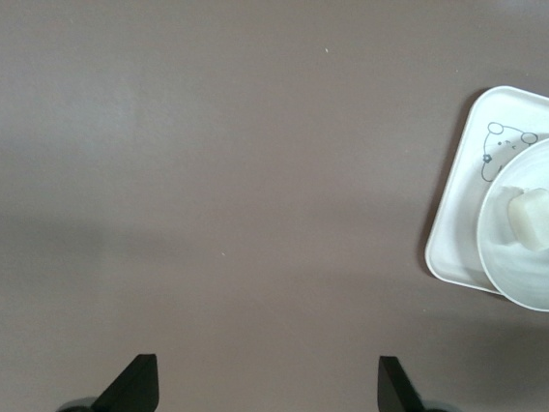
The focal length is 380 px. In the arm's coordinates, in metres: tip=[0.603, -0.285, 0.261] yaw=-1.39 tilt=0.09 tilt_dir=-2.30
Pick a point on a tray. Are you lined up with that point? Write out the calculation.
Tray: pixel (510, 118)
Going straight down, the gripper lands at: (269, 254)
Offset right in the picture: about 0.269 m
Offset up in the picture: about 0.146 m
Picture right, in the arm's axes = (cos(yaw), sin(yaw)) = (cos(-1.39), sin(-1.39)) = (0.180, -0.984)
Picture up, in the arm's axes = (-sin(yaw), cos(yaw)) = (0.984, 0.180)
Move = offset right * picture right + offset up * picture up = 0.269 * (0.180, -0.984) + 0.146 * (0.984, 0.180) = (0.192, -0.238) m
New position = tip + move = (0.603, -0.285) + (0.192, -0.238) = (0.795, -0.523) m
Distance to move = sqrt(0.192^2 + (-0.238)^2) = 0.306 m
Lined up (within 0.02 m)? 0.306 >= 0.02, so no
